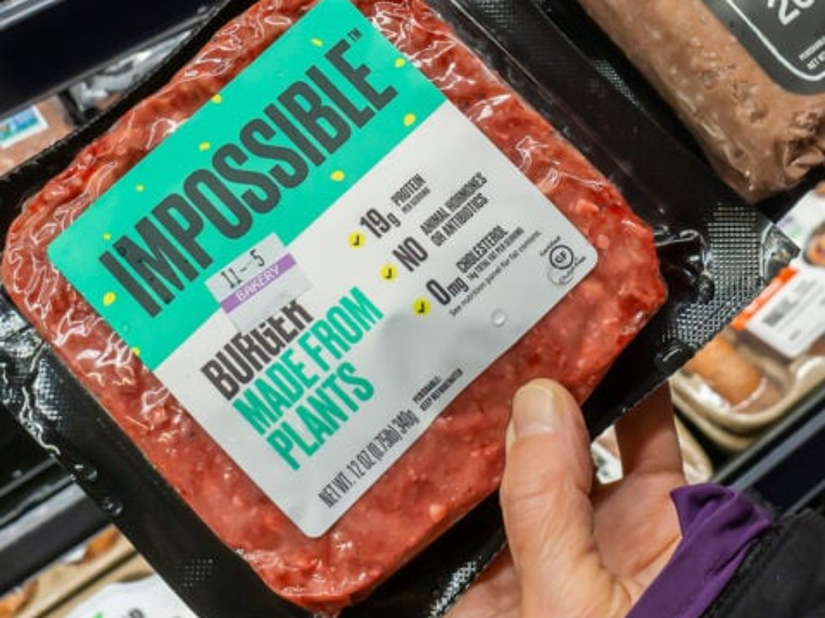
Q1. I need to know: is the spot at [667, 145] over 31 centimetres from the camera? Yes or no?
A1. yes

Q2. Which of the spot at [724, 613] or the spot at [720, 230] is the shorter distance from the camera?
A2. the spot at [724, 613]

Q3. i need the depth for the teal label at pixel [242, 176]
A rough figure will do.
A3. 53 centimetres

